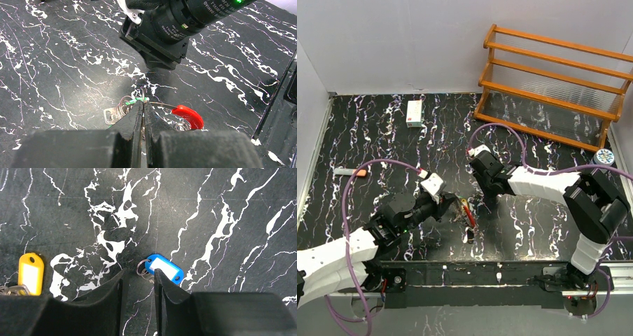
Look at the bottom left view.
### What's the horizontal offset of the yellow tag located at (30, 273) from the tool tip in this view? Give it in centimetres. No need to be exact.
10 cm left

